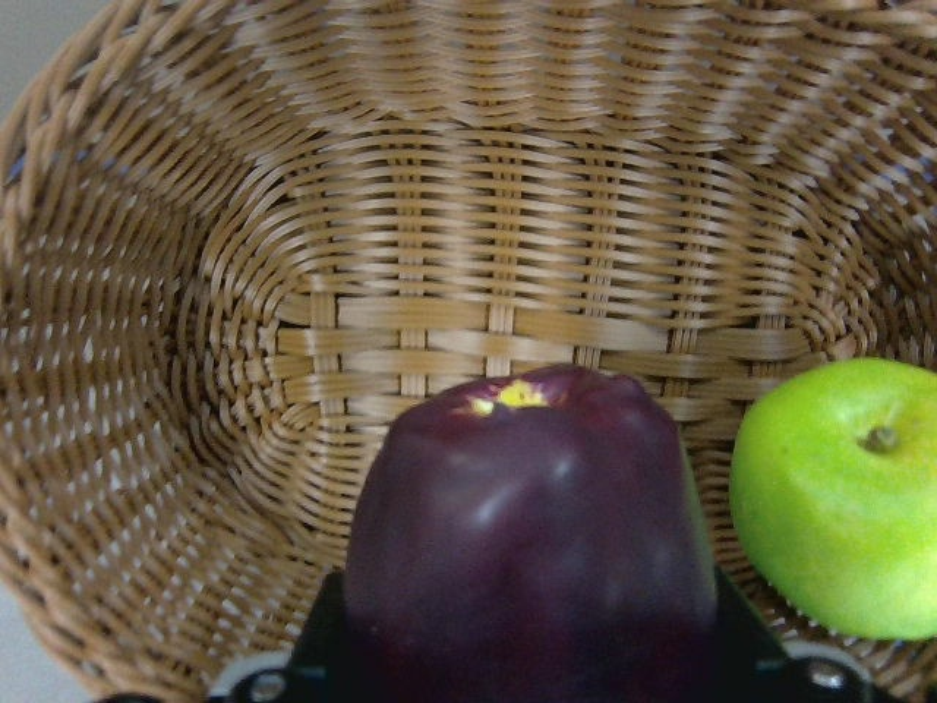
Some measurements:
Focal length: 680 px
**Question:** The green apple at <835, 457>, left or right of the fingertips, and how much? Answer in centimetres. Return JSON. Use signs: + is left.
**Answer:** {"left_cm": -9.3}

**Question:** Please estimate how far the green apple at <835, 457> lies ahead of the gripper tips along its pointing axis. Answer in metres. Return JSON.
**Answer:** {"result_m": 0.039}

